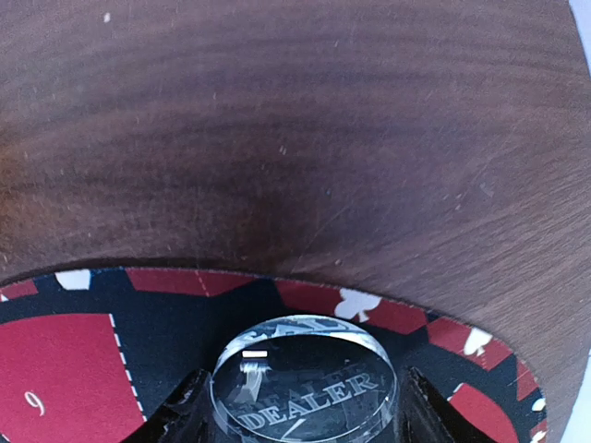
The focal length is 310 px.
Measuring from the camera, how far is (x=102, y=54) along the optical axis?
8.0cm

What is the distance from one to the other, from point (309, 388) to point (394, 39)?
4.58 inches

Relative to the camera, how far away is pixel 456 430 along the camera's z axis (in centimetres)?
5.4

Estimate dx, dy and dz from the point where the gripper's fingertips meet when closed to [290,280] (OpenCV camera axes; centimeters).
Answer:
(-0.5, -3.6, 0.4)

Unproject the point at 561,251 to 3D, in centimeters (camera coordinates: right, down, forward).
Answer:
(12.5, 1.5, 11.2)

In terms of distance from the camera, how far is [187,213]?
0.298 feet

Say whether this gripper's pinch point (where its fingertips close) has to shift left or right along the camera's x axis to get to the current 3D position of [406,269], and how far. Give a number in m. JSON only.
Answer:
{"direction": "right", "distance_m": 0.035}

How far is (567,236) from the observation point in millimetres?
112

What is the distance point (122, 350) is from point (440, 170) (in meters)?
0.127

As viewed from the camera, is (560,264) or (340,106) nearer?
(340,106)

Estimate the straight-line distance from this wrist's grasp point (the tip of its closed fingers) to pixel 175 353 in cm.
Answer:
4.4

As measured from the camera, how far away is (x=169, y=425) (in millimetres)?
60

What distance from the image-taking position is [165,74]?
0.084 meters

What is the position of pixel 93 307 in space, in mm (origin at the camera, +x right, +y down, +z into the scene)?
(-70, 30, 88)

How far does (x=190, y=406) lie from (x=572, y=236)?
0.571 ft

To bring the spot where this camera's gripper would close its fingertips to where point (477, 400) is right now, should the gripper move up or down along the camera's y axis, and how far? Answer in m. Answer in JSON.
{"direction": "down", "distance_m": 0.030}

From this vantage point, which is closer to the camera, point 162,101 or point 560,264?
point 162,101

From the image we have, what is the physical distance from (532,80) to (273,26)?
109mm

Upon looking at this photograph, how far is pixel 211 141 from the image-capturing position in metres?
0.089

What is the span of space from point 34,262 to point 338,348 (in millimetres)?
110

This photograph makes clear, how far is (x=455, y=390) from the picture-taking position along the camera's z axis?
110 mm

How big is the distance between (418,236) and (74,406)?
15.4 centimetres

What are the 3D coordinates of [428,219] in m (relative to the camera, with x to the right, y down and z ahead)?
(0.044, 0.000, 0.101)

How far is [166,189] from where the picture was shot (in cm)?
8.9
